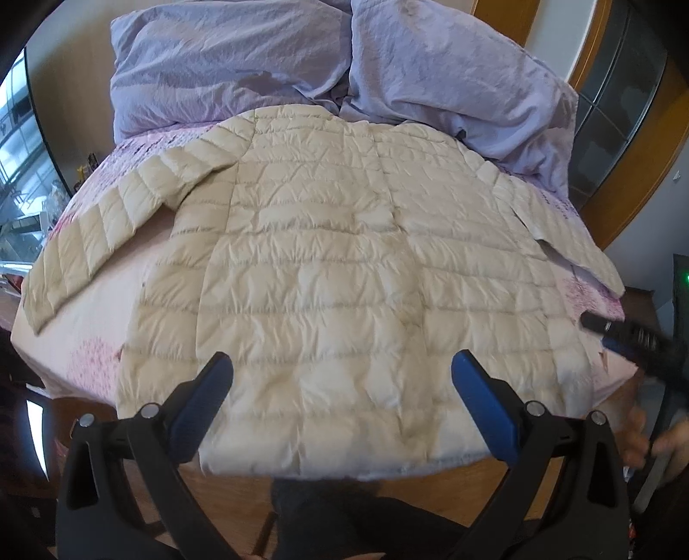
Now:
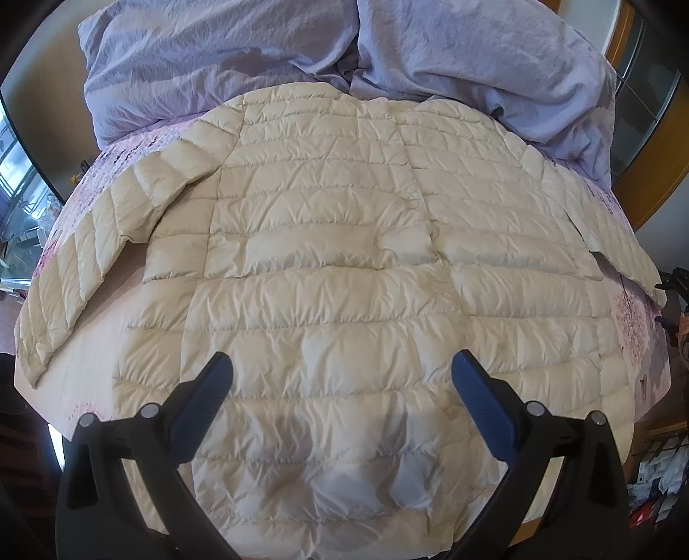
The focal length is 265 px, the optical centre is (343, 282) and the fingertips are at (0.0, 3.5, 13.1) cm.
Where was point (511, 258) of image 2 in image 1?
[456, 232]
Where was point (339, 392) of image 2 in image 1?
[324, 304]
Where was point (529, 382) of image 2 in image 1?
[474, 319]
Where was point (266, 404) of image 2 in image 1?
[268, 315]
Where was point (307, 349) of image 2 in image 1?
[302, 275]
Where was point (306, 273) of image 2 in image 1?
[303, 229]
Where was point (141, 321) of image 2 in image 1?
[170, 259]
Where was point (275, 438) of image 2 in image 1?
[273, 338]
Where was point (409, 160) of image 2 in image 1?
[382, 167]
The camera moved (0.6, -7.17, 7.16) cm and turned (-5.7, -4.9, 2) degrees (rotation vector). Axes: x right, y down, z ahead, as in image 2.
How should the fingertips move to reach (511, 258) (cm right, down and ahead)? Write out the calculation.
Match in image 1: (456, 232)
Lens distortion: large, but it has little effect on this depth
With the camera's turn undone = (456, 232) rotated by (5.7, 4.9, -2) degrees = (485, 197)
Parallax in y = 197 - 258 = -61 px
Pixels from centre = 197 - 282 = -85 px
Depth = (focal length × move down - pixels from centre × move ahead) / parallax = (265 × (-7.17) - (-85) × 7.16) / (-61) = (-1900.05 - (-608.6)) / (-61) = -1291.45 / (-61) = 21.2 cm
Right of the camera ≈ 15.8 cm
Down from the camera ≈ -2.2 cm
From the fingertips = (right, down, depth) - fingertips = (15.8, -2.2, 21.2) - (0.0, 3.5, 13.1) = (15.8, -5.7, 8.1) cm
Between the fingers? no
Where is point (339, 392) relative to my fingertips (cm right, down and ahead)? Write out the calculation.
Match in image 1: (324, 304)
Lens distortion: small
With the camera's turn undone = (324, 304) rotated by (5.7, 4.9, -2) degrees = (347, 278)
Parallax in y = 278 - 392 = -114 px
Pixels from centre = 278 - 282 = -4 px
Depth = (focal length × move down - pixels from centre × move ahead) / parallax = (265 × (-7.17) - (-4) × 7.16) / (-114) = (-1900.05 - (-28.64)) / (-114) = -1871.41 / (-114) = 16.4 cm
Right of the camera ≈ -0.3 cm
Down from the camera ≈ 7.3 cm
From the fingertips = (right, down, depth) - fingertips = (-0.3, 7.3, 16.4) - (0.0, 3.5, 13.1) = (-0.3, 3.8, 3.3) cm
Between the fingers? no
